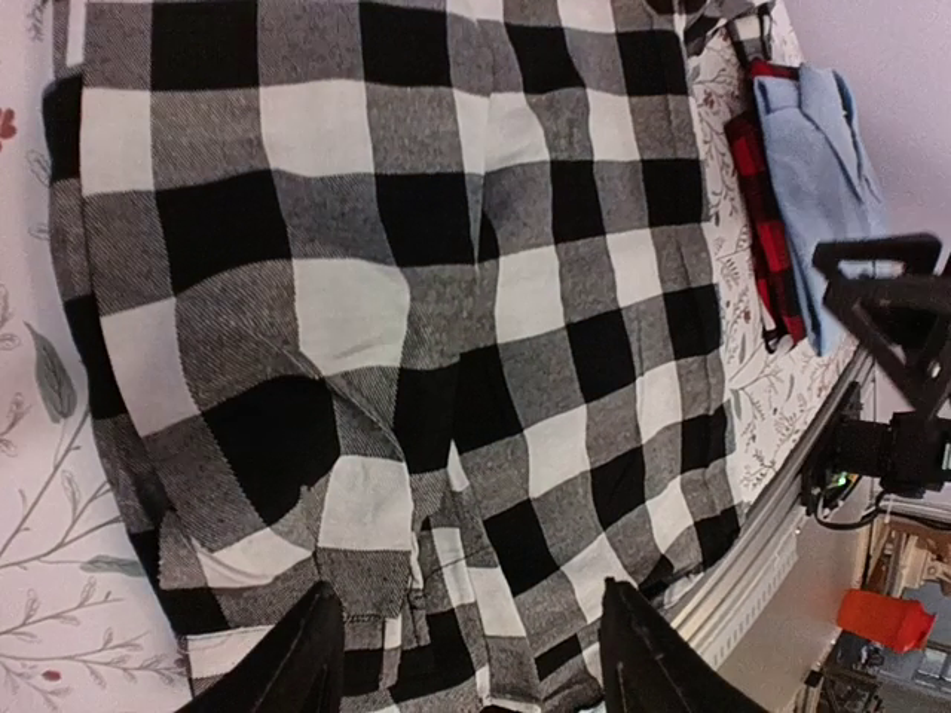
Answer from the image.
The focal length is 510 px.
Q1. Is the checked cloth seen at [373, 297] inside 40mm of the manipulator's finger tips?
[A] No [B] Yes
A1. [A]

